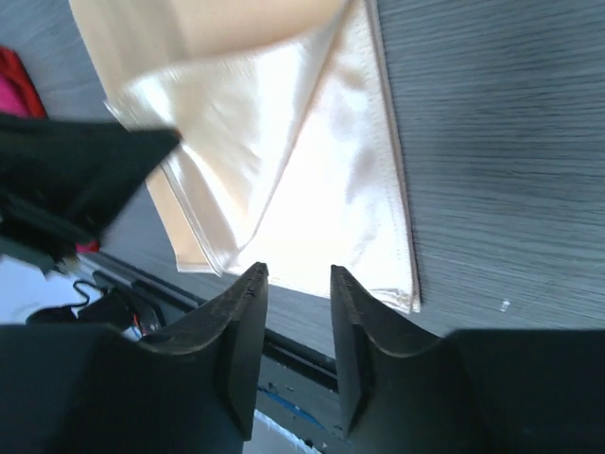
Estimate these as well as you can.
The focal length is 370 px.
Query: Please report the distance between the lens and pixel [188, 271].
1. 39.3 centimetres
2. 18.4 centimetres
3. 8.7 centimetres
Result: 1. 39.3 centimetres
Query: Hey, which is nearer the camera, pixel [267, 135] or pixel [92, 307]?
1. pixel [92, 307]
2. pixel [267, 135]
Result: 2. pixel [267, 135]
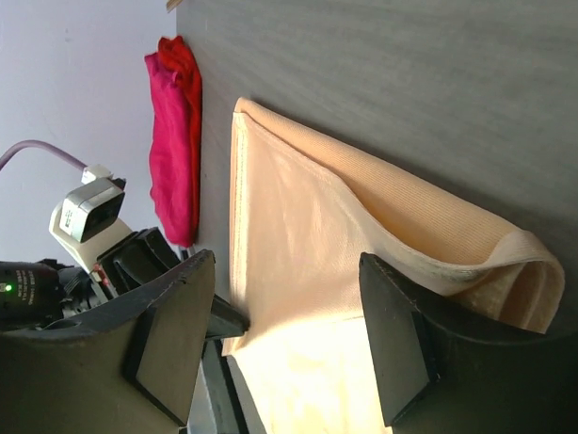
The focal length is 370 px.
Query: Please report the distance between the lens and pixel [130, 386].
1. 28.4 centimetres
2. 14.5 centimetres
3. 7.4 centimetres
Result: 3. 7.4 centimetres
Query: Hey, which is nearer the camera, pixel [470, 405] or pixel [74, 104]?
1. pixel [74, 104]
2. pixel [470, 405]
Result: 2. pixel [470, 405]
